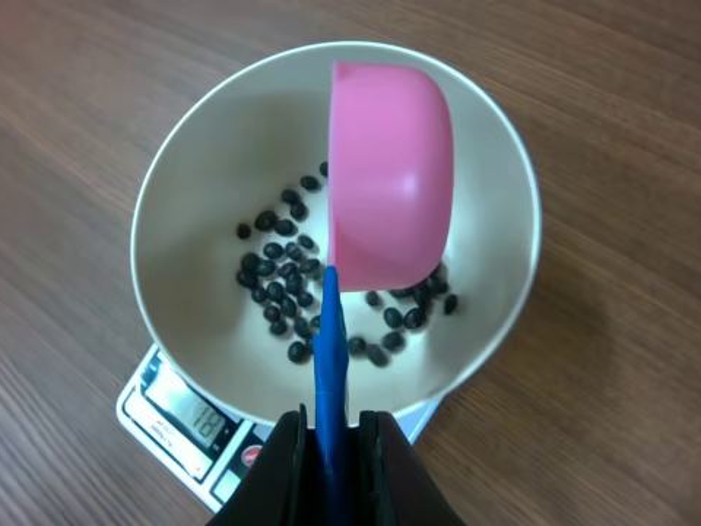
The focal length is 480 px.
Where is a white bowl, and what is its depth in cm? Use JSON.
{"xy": [246, 143], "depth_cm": 24.2}
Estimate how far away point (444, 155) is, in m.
0.13
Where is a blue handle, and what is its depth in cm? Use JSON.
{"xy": [326, 360], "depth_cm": 8.9}
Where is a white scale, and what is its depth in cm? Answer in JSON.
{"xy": [200, 439], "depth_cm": 25.9}
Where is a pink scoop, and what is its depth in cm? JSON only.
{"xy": [392, 162], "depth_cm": 12.6}
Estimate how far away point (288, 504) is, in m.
0.06
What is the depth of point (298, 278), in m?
0.25
